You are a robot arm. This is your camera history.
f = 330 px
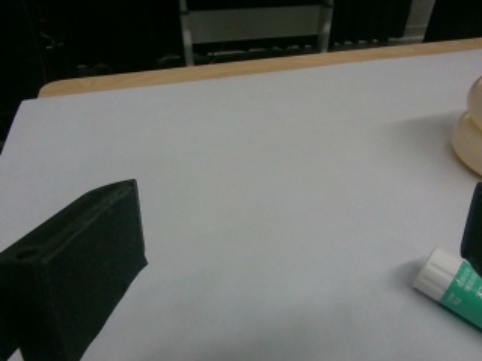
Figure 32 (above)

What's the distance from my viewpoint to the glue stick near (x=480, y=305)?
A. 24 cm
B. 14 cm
B

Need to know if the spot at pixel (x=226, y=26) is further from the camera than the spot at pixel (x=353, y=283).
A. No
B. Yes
B

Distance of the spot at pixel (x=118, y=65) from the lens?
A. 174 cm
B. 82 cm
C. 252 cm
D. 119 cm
A

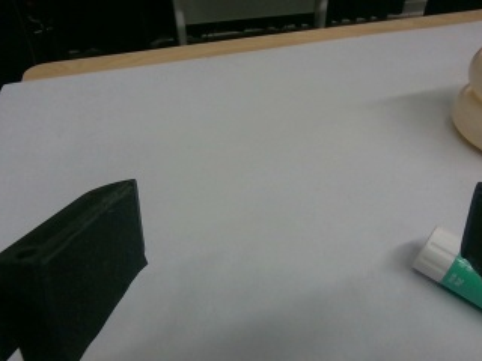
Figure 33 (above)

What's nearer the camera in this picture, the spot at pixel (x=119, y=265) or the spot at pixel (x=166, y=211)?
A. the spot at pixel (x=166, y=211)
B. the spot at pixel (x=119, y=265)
B

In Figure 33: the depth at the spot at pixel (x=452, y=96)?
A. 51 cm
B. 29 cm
B

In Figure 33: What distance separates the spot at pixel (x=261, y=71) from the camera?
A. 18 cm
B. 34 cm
B

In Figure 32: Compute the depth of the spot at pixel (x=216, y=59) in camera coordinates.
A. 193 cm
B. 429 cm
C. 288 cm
A

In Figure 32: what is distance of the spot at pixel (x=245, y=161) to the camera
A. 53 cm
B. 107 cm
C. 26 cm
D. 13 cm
C

